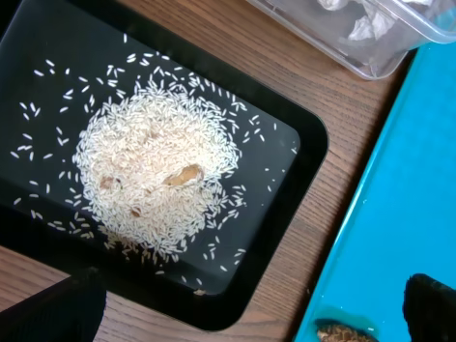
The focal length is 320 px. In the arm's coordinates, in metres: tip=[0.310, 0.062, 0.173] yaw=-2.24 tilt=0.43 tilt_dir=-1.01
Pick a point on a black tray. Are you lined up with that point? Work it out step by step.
Black tray: pixel (265, 135)
Going straight down, the gripper lands at: (223, 203)
Error right in the picture ≈ 0.036 m
Error up in the picture ≈ 0.058 m
Picture right, in the arm's axes = (cos(yaw), sin(yaw)) = (cos(-2.24), sin(-2.24)) = (-0.620, -0.784)
Picture up, in the arm's axes = (-sin(yaw), cos(yaw)) = (0.784, -0.620)
Move = error right × picture right + error up × picture up = 0.036 × (-0.620, -0.784) + 0.058 × (0.784, -0.620) = (0.023, -0.064) m
Goal = tip + move = (0.310, 0.062) + (0.023, -0.064) = (0.333, -0.002) m
Distance to move = √(0.023² + (-0.064)²) = 0.068 m
Lined up (within 0.02 m)? 0.068 ≥ 0.02, so no
